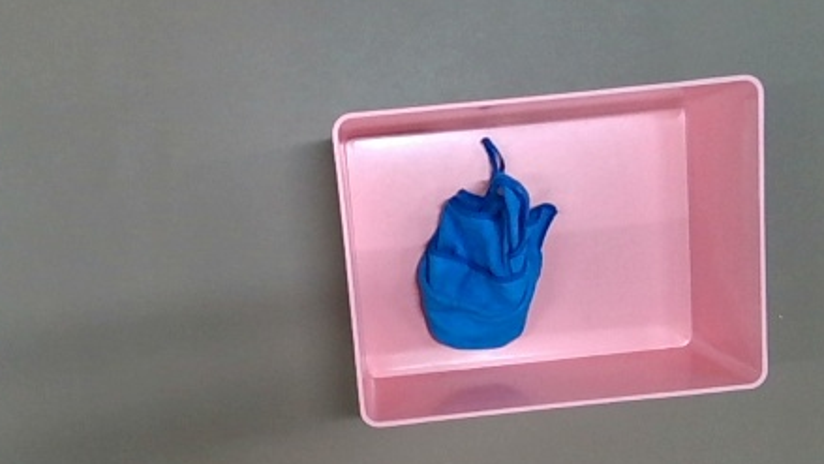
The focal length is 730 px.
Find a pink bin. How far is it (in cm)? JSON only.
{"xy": [652, 293], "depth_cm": 65.1}
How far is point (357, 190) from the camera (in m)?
0.64
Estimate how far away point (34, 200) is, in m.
0.63
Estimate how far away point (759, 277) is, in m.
0.56
